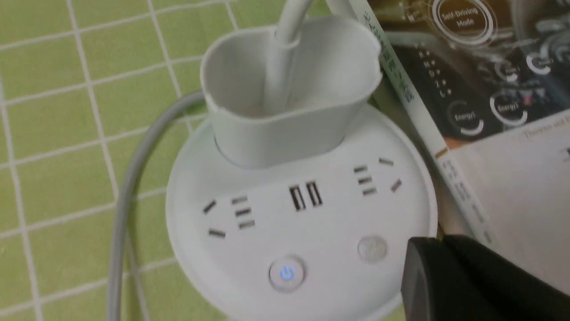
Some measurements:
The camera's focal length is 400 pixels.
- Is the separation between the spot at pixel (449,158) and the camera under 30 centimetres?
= Yes.
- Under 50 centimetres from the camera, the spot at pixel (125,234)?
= Yes.
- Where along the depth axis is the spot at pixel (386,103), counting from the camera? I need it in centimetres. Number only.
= 23.3
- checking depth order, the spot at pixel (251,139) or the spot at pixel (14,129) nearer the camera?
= spot at pixel (251,139)
